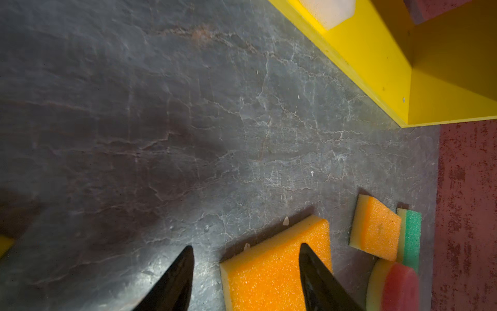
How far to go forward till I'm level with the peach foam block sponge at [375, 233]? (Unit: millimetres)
105 mm

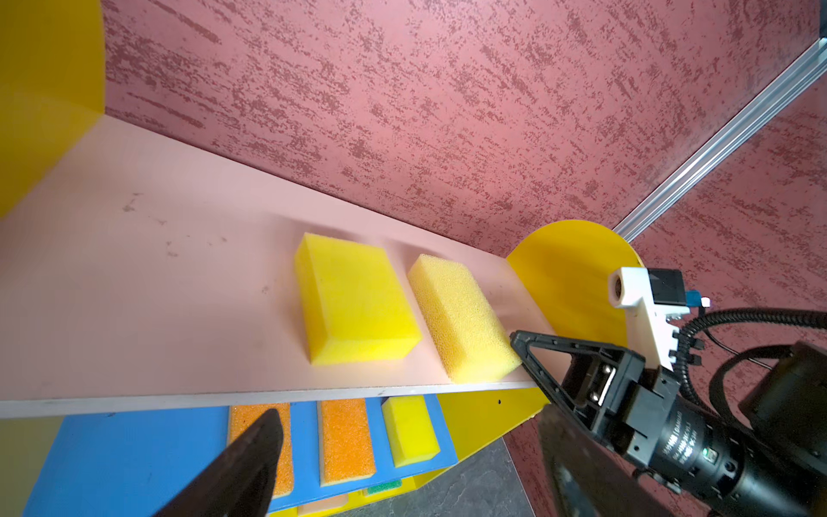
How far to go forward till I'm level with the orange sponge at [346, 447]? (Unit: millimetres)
180 mm

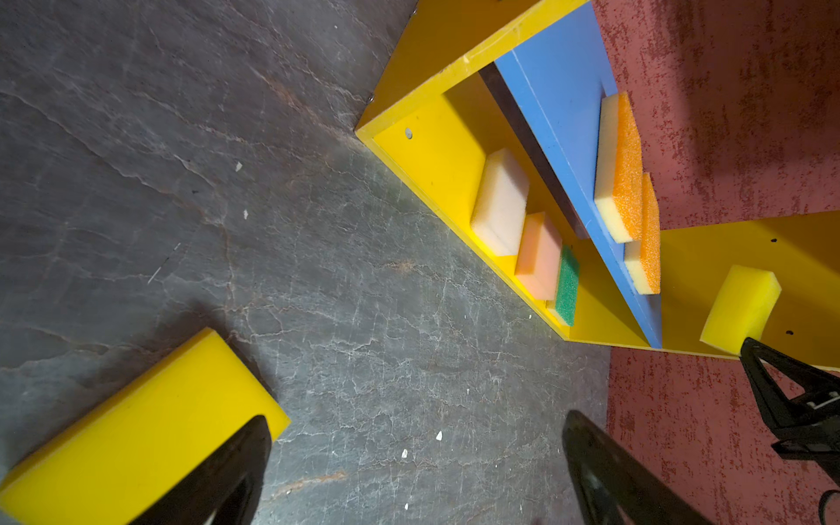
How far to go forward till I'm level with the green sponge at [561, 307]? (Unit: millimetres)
331 mm

